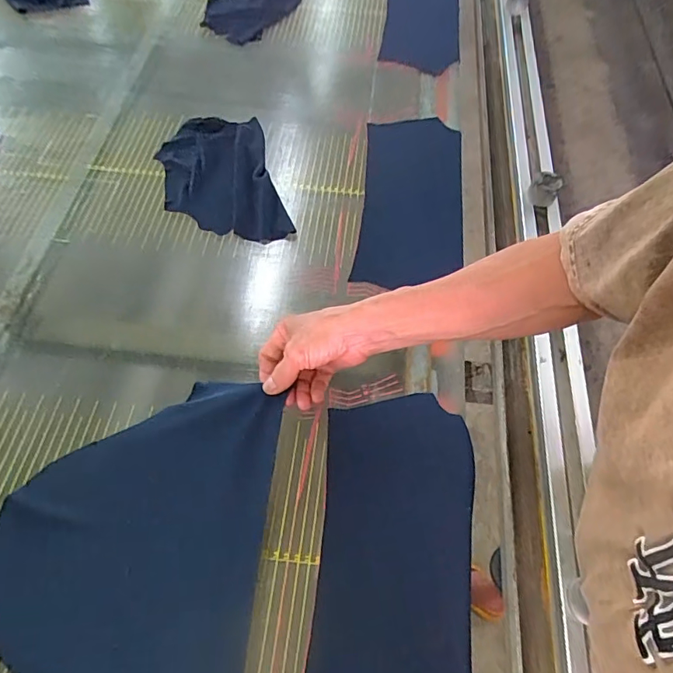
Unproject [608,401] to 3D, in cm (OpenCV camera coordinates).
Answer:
(19.1, 4.7, 32.9)

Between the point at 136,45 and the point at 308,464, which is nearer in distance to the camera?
the point at 308,464

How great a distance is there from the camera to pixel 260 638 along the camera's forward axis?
40.6 centimetres

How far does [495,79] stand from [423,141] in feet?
0.56

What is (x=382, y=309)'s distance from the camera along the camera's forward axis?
445 mm

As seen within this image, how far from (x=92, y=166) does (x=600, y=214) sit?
664mm

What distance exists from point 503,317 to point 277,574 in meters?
0.31

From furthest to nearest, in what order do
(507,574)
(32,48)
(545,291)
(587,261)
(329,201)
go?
(32,48)
(329,201)
(507,574)
(545,291)
(587,261)

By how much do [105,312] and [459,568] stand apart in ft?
1.65

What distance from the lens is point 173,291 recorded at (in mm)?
622

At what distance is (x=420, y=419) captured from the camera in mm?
513

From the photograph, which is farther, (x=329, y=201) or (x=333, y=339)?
(x=329, y=201)

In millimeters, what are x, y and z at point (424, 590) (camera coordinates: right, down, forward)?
(86, 247, 445)

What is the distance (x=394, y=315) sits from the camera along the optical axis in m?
0.45

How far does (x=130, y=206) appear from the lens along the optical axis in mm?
693

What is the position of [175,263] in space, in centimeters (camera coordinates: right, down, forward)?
(-20.8, -9.1, 64.6)

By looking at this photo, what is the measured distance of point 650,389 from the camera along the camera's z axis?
0.963 feet

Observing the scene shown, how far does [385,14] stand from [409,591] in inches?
38.99

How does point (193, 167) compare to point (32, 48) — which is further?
point (32, 48)

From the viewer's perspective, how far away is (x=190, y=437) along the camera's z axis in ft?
1.60

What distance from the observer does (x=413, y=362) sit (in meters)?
0.55

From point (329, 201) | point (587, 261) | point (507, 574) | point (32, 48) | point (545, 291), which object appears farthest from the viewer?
point (32, 48)

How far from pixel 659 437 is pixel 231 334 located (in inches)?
18.35
